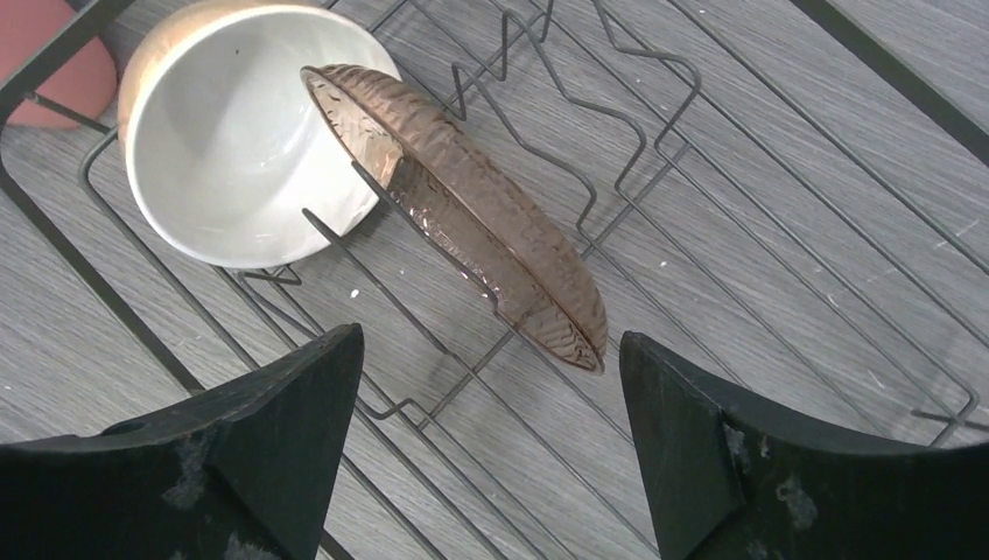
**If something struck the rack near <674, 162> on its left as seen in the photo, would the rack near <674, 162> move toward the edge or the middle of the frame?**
The edge

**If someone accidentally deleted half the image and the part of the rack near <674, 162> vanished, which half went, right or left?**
Right

